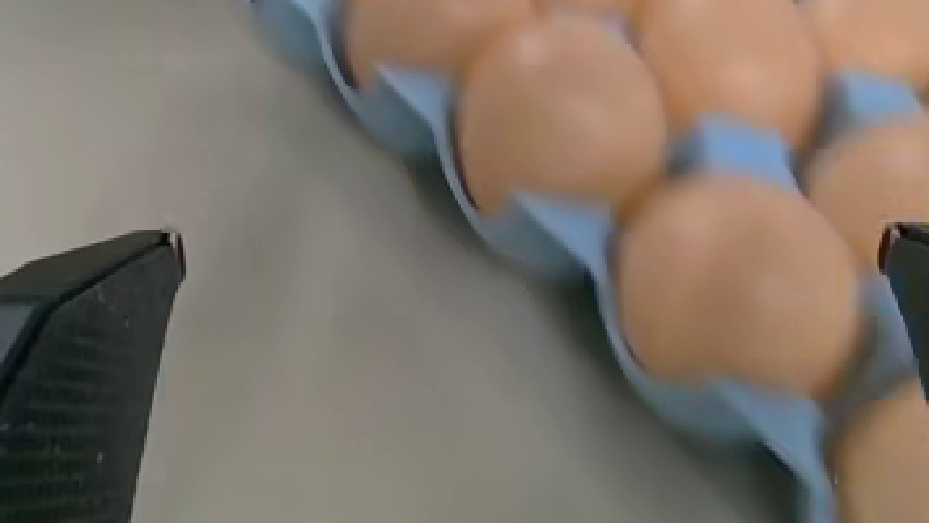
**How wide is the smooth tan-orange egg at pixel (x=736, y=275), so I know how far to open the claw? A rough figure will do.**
Around 4 cm.

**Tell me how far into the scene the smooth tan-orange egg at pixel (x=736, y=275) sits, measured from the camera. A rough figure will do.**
Around 17 cm.

